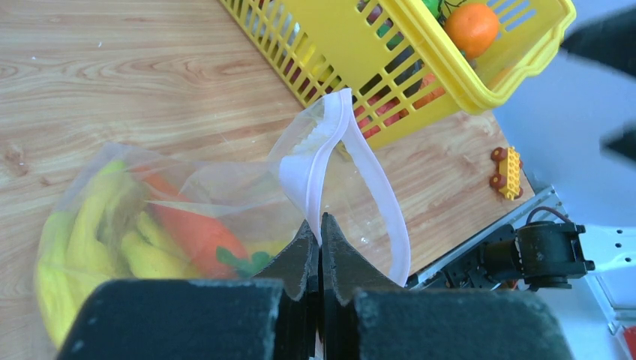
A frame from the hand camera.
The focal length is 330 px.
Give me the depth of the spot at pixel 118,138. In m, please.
~0.350 m
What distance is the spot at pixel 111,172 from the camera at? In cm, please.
~33.6 cm
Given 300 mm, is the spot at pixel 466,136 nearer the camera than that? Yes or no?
No
